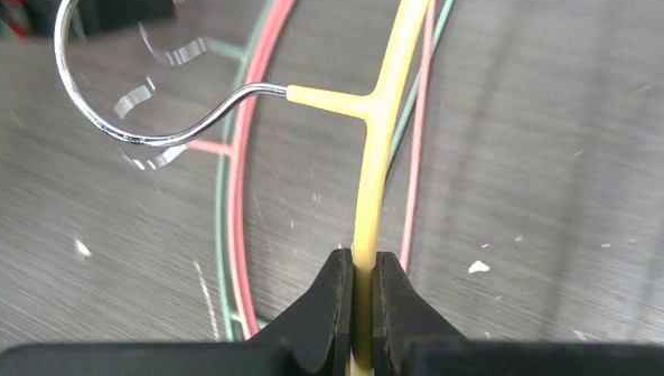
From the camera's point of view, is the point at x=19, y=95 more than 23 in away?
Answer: no
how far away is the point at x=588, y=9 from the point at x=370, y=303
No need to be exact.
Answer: 9 in
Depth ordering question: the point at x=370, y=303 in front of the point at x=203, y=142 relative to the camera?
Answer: yes
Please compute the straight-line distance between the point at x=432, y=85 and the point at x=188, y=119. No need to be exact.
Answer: 7 in
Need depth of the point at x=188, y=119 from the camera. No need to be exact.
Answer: 14 in
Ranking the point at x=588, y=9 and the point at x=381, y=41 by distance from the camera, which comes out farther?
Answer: the point at x=381, y=41
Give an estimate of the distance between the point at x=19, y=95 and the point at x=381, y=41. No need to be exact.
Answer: 12 in
